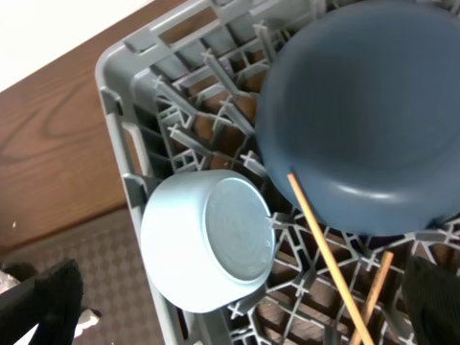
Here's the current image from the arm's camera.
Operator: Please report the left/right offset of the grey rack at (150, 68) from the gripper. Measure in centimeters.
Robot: Left by 10.6cm
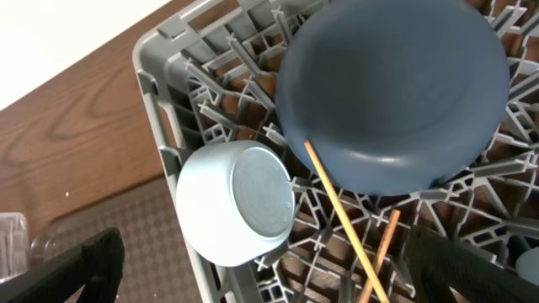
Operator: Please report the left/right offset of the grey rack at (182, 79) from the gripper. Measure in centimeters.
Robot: Left by 11.6cm
